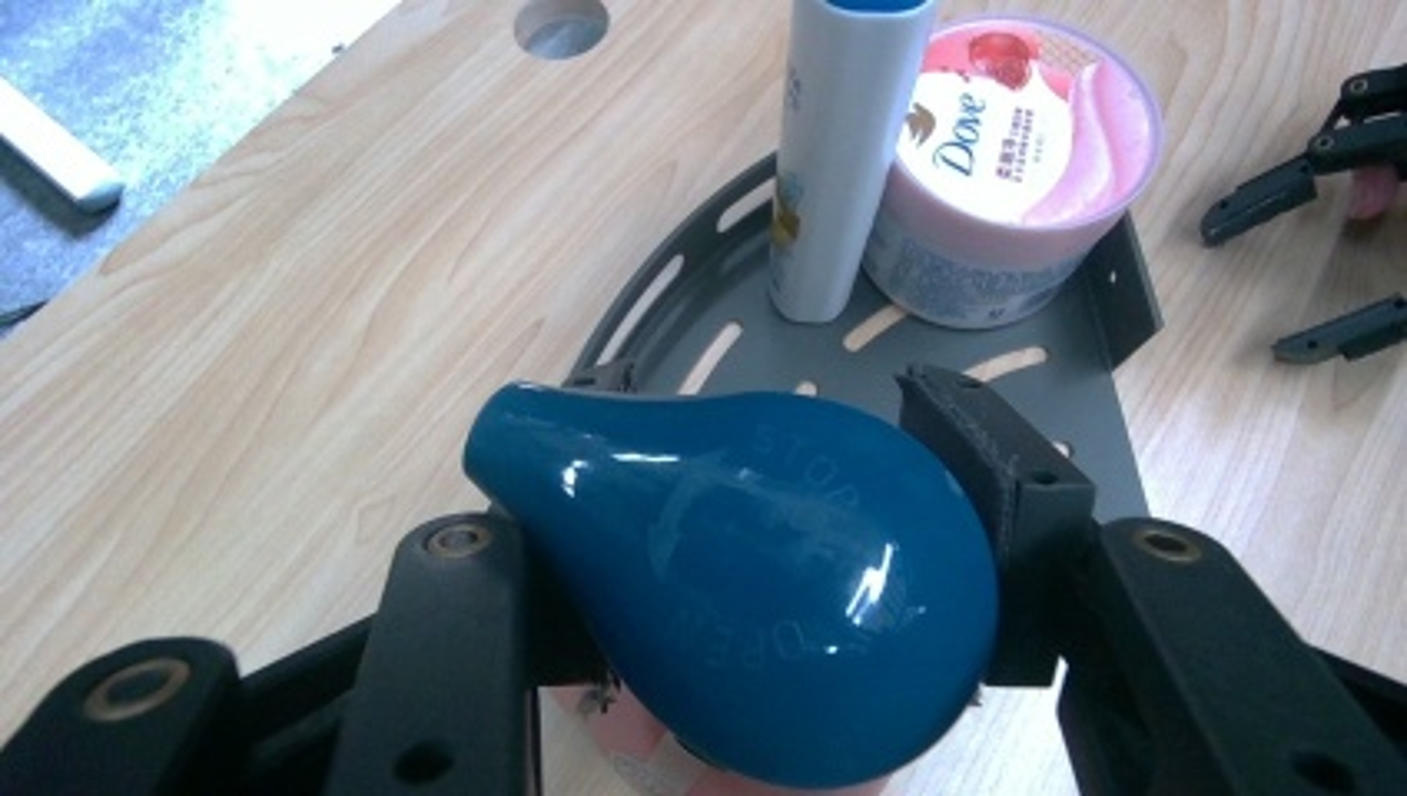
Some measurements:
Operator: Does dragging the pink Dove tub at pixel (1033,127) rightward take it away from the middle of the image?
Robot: yes
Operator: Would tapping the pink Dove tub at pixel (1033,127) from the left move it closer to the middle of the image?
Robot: no
